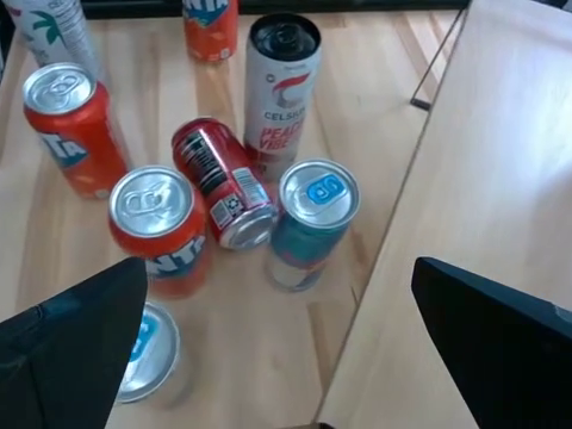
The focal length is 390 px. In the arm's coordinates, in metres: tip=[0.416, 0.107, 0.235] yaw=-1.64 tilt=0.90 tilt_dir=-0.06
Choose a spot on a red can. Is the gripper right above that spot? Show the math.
Red can: pixel (222, 182)
Going straight down, the gripper lands at: (268, 386)
Gap right in the picture ≈ -0.038 m
Gap up in the picture ≈ 0.149 m
Picture right, in the arm's axes = (cos(yaw), sin(yaw)) = (cos(-1.64), sin(-1.64)) = (-0.069, -0.998)
Picture up, in the arm's axes = (-sin(yaw), cos(yaw)) = (0.998, -0.069)
Move = gap right × picture right + gap up × picture up = -0.038 × (-0.069, -0.998) + 0.149 × (0.998, -0.069) = (0.151, 0.028) m
New position = tip + move = (0.416, 0.107) + (0.151, 0.028) = (0.567, 0.135) m
Length of the move = √(0.151² + 0.028²) = 0.154 m
Lined up (within 0.02 m)? 0.154 ≥ 0.02, so no
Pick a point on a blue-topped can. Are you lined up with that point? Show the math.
Blue-topped can: pixel (314, 221)
Going straight down, the gripper lands at: (268, 386)
Gap right in the picture ≈ 0.026 m
Gap up in the picture ≈ 0.078 m
Picture right, in the arm's axes = (cos(yaw), sin(yaw)) = (cos(-1.64), sin(-1.64)) = (-0.069, -0.998)
Picture up, in the arm's axes = (-sin(yaw), cos(yaw)) = (0.998, -0.069)
Move = gap right × picture right + gap up × picture up = 0.026 × (-0.069, -0.998) + 0.078 × (0.998, -0.069) = (0.076, -0.031) m
New position = tip + move = (0.416, 0.107) + (0.076, -0.031) = (0.492, 0.076) m
Length of the move = √(0.076² + (-0.031)²) = 0.082 m
Lined up (within 0.02 m)? 0.082 ≥ 0.02, so no
